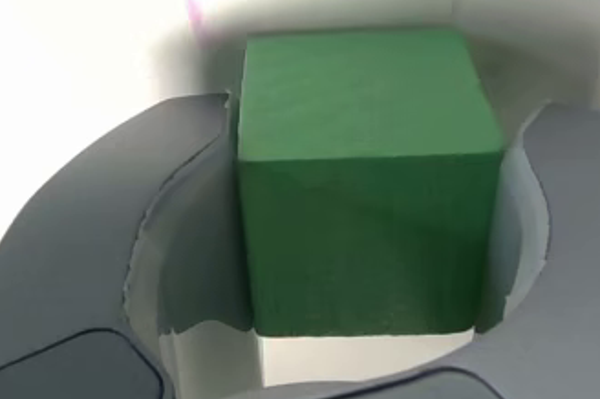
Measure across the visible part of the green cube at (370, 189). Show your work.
Physical size ≈ 5.5 cm
Edge pixels: (368, 32), (373, 334)
Size in pixels = √((373 − 368)² + (334 − 32)²) = 302 px
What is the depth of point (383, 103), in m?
0.111
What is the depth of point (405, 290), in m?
0.113
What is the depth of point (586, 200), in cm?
8.1
